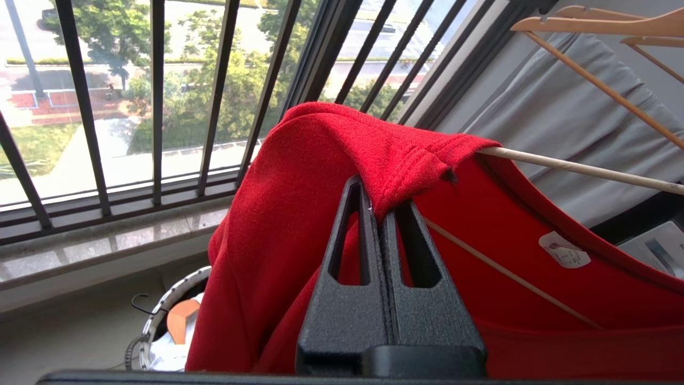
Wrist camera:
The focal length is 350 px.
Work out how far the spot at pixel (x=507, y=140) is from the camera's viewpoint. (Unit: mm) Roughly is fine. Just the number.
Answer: 753
